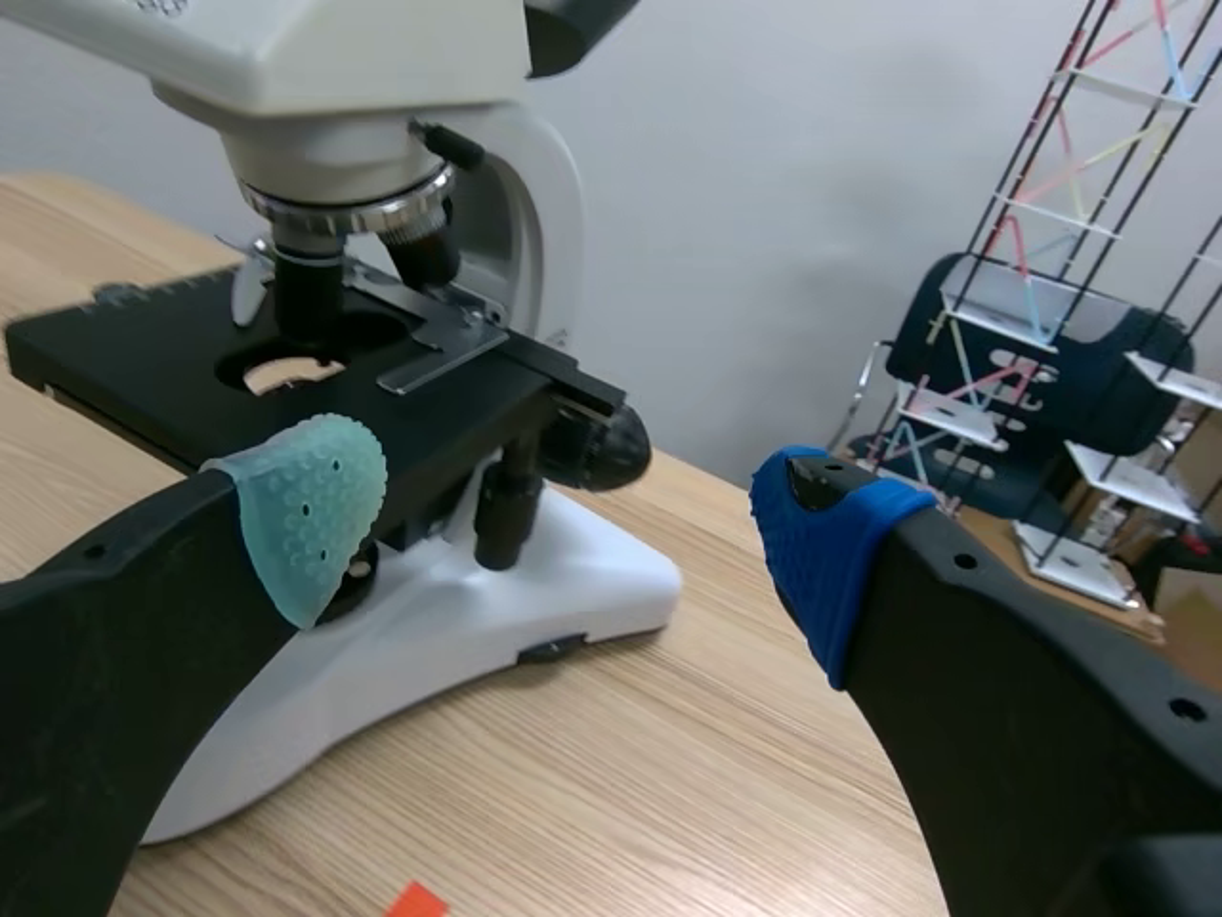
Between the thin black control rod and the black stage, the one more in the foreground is the black stage.
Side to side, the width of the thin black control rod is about 3cm.
